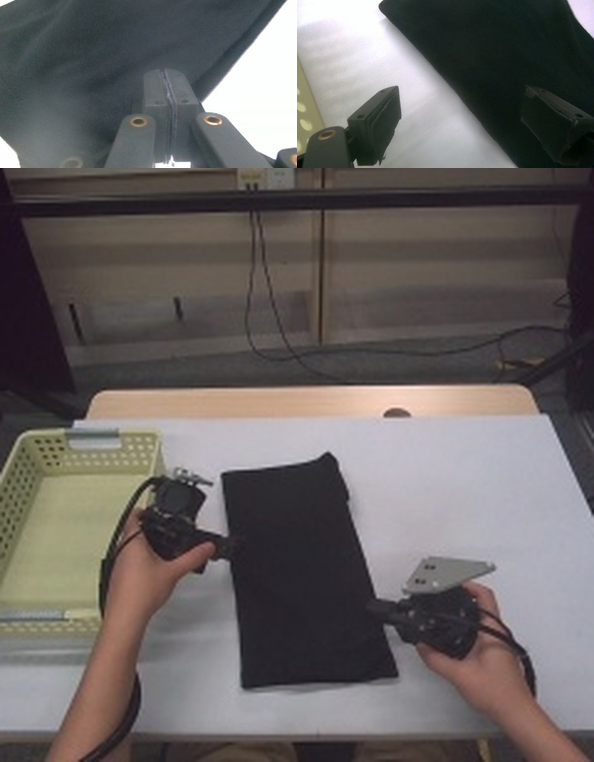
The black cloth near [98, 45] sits 0.162 meters from the camera.
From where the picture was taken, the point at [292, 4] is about 0.180 meters away.
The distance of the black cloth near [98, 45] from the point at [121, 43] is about 0.018 meters.
